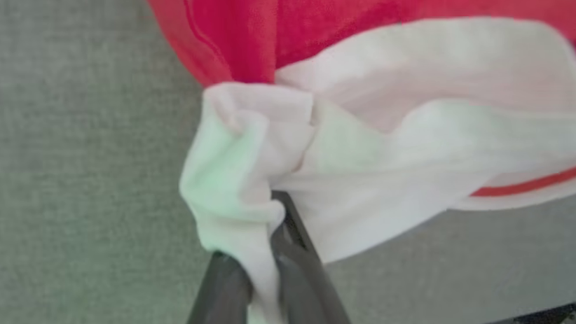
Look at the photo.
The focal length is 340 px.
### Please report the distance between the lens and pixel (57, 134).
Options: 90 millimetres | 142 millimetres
90 millimetres

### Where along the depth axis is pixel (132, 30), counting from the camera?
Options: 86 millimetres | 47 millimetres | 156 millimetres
86 millimetres

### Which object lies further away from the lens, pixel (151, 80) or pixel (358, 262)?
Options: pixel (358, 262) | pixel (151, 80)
pixel (358, 262)

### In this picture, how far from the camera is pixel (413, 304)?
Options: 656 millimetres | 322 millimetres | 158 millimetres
158 millimetres

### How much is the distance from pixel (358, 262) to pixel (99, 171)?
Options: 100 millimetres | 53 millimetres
100 millimetres

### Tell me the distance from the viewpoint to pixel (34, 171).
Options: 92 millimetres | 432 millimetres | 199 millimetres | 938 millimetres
92 millimetres

